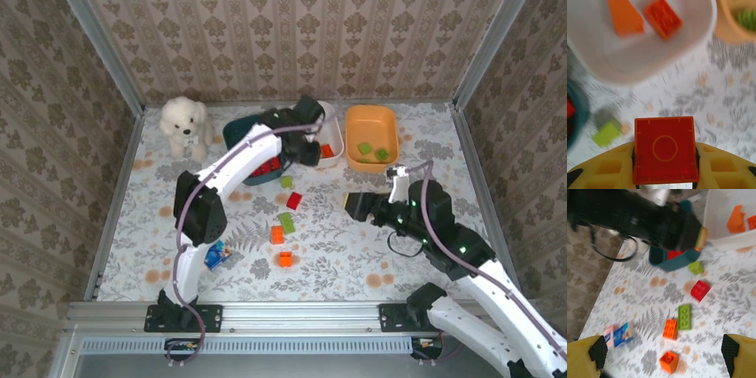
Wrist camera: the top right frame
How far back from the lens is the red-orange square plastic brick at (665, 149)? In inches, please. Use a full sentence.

The depth of the red-orange square plastic brick at (665, 149) is 2.9 in.

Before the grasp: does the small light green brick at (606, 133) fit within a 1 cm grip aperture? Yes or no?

no

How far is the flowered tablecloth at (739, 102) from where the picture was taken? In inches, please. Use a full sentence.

Looking through the camera, the flowered tablecloth at (739, 102) is about 9.8 in away.

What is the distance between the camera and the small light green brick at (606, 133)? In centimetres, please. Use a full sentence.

From where the picture was taken, the small light green brick at (606, 133) is about 19.6 cm away.

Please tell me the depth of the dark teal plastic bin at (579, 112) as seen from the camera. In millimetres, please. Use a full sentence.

The range from the camera to the dark teal plastic bin at (579, 112) is 158 mm.

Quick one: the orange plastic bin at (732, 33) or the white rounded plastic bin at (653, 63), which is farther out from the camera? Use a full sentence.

When the white rounded plastic bin at (653, 63) and the orange plastic bin at (732, 33) are compared by camera distance, the farther is the white rounded plastic bin.

